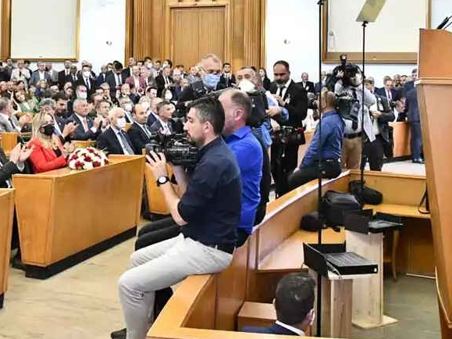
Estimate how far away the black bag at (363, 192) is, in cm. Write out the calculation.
Opposite edges: (349, 183), (380, 203)
Real size ≈ 29.2 cm
Size in the image = √((380 − 349)² + (203 − 183)²) = 37 px
Focal length ≈ 700 px
Depth = focal length × real size ÷ size in the image = 700 × 29.2 ÷ 37 = 552.4 cm
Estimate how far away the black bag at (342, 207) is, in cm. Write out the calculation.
Opposite edges: (321, 209), (362, 209)
Real size ≈ 27.1 cm
Size in the image = 362 − 321 = 41 px
Depth = focal length × real size ÷ size in the image = 700 × 27.1 ÷ 41 = 462.7 cm
